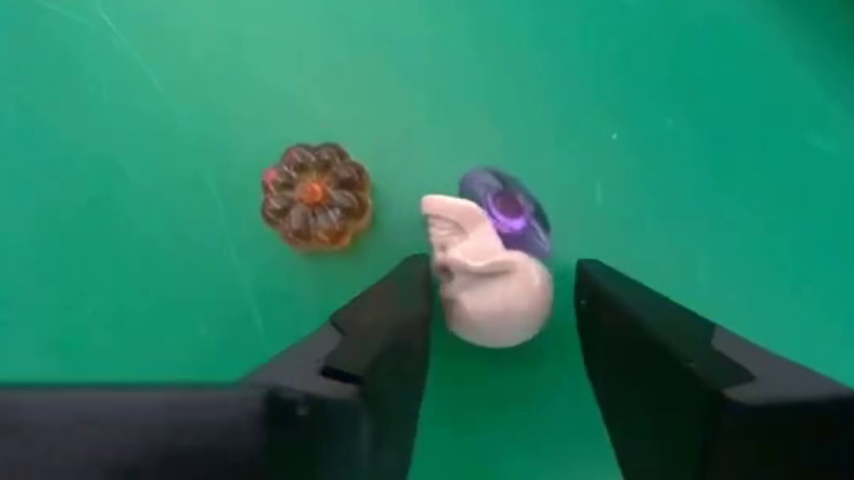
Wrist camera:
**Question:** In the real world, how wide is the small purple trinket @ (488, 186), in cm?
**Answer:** Close to 1.1 centimetres.

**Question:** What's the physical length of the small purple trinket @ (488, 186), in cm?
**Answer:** It's 2.5 centimetres long.

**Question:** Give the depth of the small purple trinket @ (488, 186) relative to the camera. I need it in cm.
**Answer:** 11.5 centimetres.

